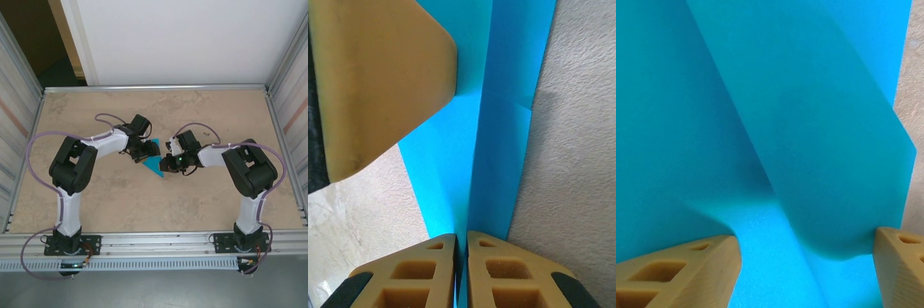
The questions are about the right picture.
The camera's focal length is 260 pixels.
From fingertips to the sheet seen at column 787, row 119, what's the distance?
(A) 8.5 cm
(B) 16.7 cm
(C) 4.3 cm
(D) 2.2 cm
C
